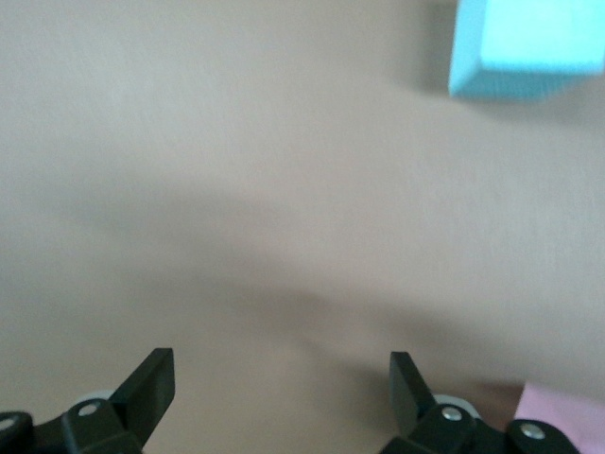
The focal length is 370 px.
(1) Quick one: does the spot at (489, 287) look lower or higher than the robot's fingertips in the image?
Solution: higher
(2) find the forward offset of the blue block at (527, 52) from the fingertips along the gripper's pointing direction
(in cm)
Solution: 3.7 centimeters
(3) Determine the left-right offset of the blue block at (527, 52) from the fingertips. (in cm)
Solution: right 12.5 centimeters
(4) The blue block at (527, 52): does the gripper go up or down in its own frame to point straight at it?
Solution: up
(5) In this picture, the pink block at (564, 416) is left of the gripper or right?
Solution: right
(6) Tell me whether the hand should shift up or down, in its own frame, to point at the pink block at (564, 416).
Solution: down
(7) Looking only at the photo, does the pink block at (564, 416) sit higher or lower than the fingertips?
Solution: lower
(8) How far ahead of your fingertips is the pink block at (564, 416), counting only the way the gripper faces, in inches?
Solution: 3.2 inches
